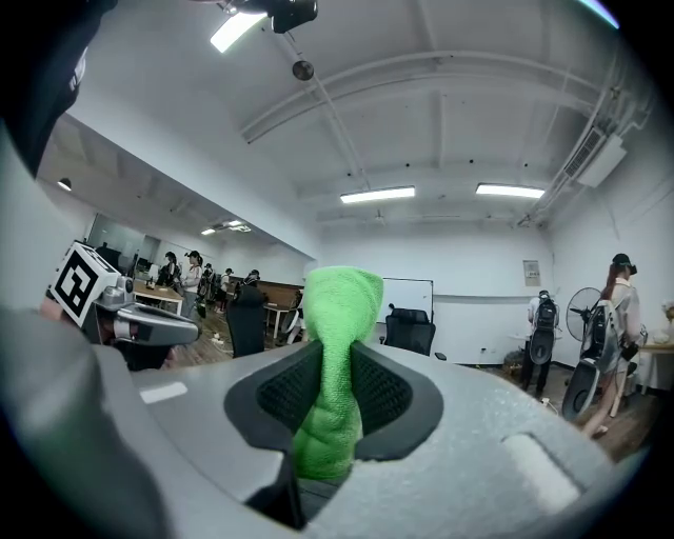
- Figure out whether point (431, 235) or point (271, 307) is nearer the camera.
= point (431, 235)
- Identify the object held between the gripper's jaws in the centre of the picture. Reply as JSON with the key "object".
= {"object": "green cloth"}
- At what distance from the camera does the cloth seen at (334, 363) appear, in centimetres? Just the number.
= 10
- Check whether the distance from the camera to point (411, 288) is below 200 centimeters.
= nope
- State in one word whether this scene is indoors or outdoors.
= Indoors
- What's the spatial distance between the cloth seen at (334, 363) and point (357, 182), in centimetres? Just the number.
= 312
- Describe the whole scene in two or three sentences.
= A gripper with dark jaws holds a fuzzy green cloth upright in the foreground, and another device bearing a black-and-white marker is visible on the left. Behind them is a large white-walled room with ceiling lights, office chairs, tables and a whiteboard. Several people stand around the room, some of them wearing caps and backpacks, and there is a fan on the right.
